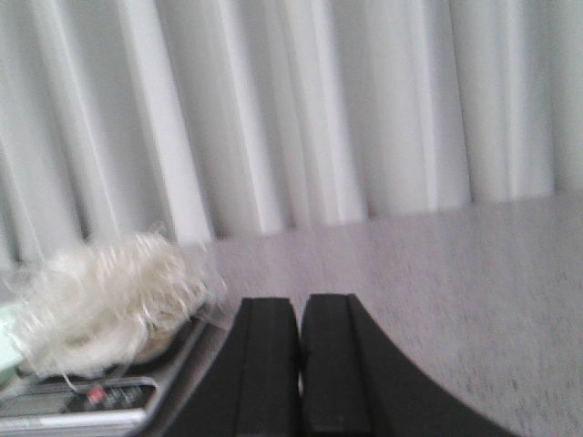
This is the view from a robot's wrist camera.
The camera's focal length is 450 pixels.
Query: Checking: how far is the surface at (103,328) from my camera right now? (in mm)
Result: About 361 mm.
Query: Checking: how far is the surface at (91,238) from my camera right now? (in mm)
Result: About 815 mm.
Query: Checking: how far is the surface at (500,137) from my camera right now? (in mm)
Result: About 700 mm.
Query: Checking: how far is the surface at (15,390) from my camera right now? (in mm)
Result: About 368 mm.
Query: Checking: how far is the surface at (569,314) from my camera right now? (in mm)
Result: About 389 mm.
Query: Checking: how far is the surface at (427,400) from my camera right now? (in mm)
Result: About 67 mm.
